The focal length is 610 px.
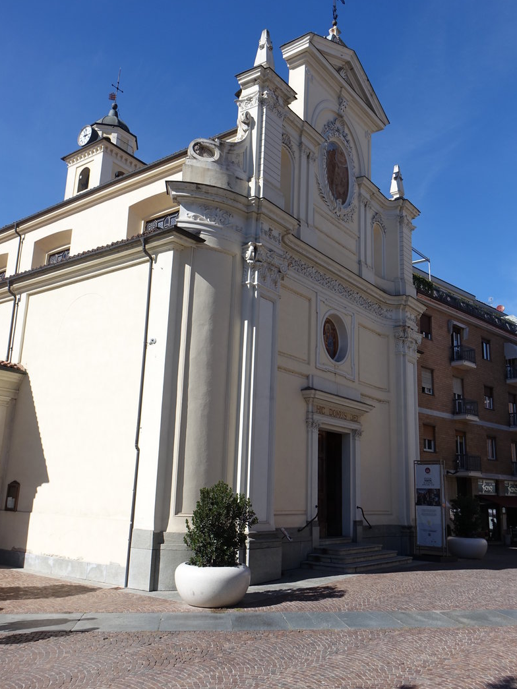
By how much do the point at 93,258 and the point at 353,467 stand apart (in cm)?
1007

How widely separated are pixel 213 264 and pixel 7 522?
342 inches

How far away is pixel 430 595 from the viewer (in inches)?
496

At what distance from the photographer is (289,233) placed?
16666 millimetres

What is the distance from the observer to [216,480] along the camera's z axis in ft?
45.0

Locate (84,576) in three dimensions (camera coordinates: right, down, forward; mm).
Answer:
(-3880, 5183, 13674)

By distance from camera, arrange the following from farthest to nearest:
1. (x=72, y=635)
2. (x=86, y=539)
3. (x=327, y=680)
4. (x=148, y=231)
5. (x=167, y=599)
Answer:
(x=148, y=231), (x=86, y=539), (x=167, y=599), (x=72, y=635), (x=327, y=680)

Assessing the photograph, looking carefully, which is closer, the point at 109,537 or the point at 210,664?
the point at 210,664

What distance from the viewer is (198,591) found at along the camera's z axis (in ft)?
35.7

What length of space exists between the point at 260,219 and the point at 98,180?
15578 millimetres

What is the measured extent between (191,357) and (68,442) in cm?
405

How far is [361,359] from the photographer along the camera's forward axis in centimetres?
2067

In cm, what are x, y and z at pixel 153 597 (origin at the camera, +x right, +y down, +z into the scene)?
(-203, 491, 1188)

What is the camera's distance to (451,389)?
103ft

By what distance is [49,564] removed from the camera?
47.8 ft

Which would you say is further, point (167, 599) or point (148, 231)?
point (148, 231)

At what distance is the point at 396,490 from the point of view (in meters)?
21.2

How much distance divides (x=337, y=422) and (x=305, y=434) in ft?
5.61

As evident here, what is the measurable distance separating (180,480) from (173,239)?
543cm

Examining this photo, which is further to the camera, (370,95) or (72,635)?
(370,95)

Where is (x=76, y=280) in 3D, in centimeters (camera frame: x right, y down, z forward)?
(-491, -173, 1651)

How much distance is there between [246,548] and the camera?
44.2 ft

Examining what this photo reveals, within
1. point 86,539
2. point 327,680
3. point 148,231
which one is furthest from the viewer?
point 148,231
